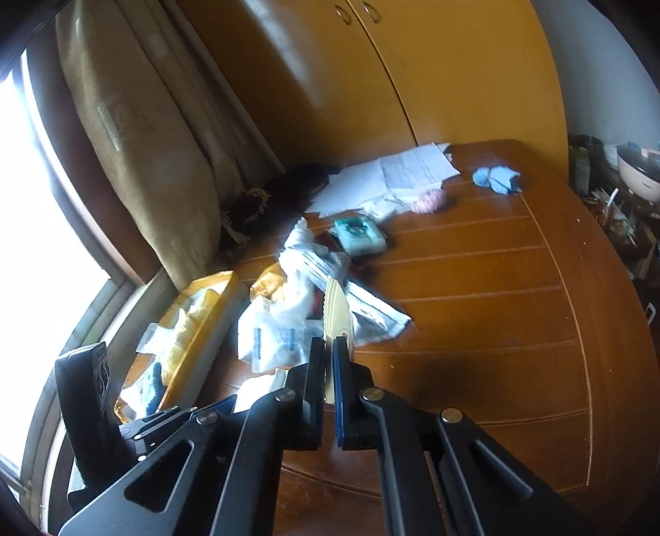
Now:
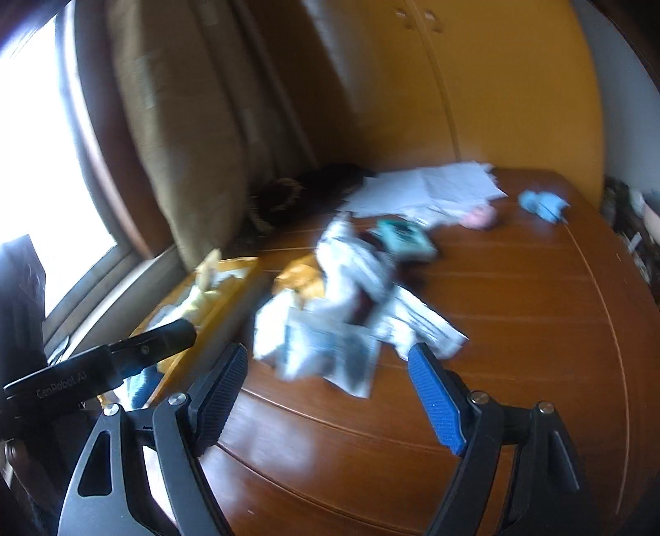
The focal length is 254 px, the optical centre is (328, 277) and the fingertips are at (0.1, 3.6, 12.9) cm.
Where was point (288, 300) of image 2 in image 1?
[260, 305]
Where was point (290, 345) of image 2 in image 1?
[261, 344]
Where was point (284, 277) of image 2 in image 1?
[256, 285]
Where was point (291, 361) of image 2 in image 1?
[262, 357]
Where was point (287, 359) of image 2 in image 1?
[260, 356]
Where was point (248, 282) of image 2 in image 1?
[227, 294]
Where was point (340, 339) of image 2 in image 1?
[301, 333]
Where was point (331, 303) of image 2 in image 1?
[291, 304]
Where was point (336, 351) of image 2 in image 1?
[298, 344]
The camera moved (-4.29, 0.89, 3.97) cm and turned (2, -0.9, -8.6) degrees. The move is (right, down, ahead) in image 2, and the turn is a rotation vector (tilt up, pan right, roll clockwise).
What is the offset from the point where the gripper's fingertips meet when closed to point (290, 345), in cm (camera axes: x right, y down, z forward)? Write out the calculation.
Same point in image 1: (261, 344)
Lens distortion: too large to triangulate
Depth ≈ 20.2 cm
Right of the camera ≈ -3.1 cm
Down from the camera ≈ 5.6 cm
From the fingertips = (right, down, depth) - fingertips = (-3.1, 5.6, 20.2) - (0.1, 3.6, 12.9) = (-3.2, 2.0, 7.3) cm
If I closed now, would that point be between the fingertips? no
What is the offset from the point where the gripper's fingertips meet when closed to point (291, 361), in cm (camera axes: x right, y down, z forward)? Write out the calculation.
Same point in image 1: (262, 357)
Lens distortion: too large to triangulate
Depth ≈ 19.1 cm
Right of the camera ≈ -3.0 cm
Down from the camera ≈ 6.7 cm
From the fingertips = (right, down, depth) - fingertips = (-3.0, 6.7, 19.1) - (0.1, 3.6, 12.9) = (-3.1, 3.1, 6.2) cm
If I closed now, would that point be between the fingertips? no
